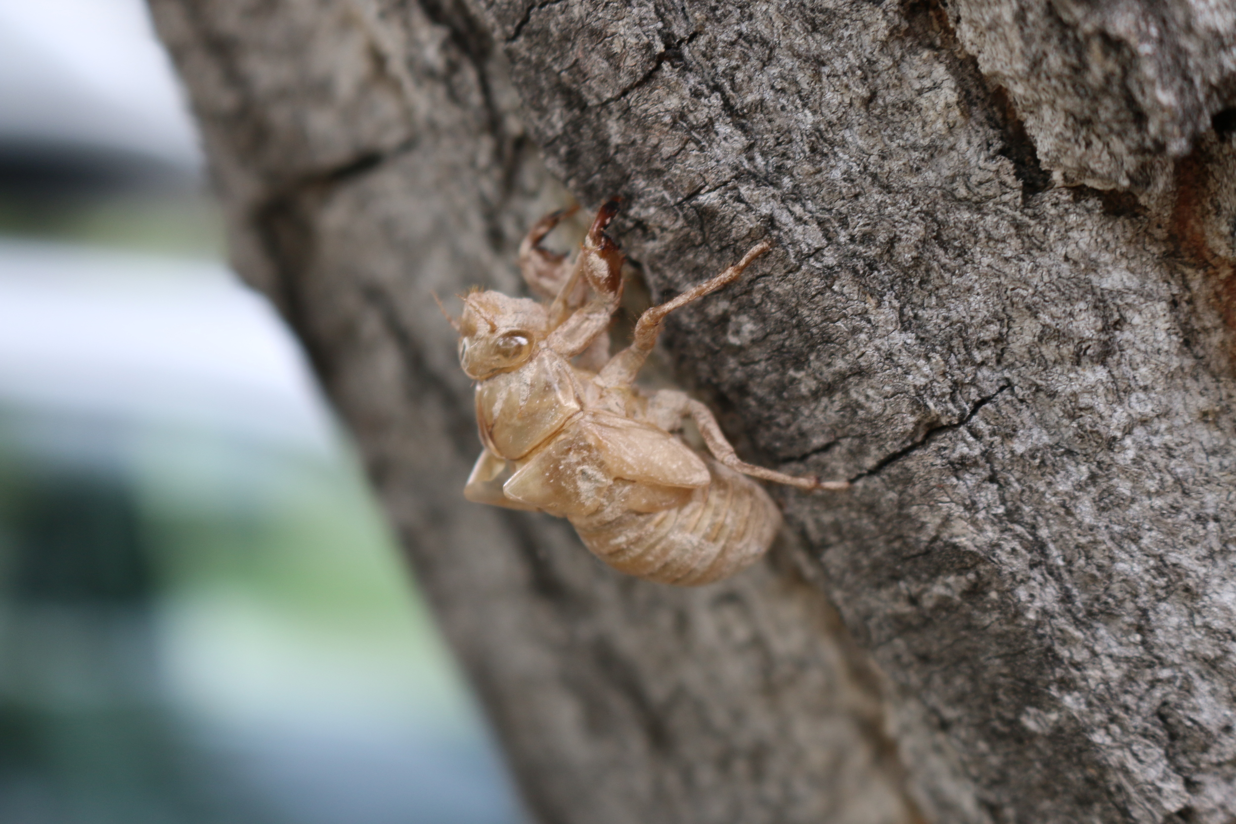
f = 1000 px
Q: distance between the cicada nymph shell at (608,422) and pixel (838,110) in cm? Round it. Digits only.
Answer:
3
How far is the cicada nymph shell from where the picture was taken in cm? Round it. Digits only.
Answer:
7
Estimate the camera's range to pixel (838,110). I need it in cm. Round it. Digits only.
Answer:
5
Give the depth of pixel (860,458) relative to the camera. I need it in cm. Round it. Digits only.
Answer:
6
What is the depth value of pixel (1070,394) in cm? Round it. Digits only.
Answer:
5
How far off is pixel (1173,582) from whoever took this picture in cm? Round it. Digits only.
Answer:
5
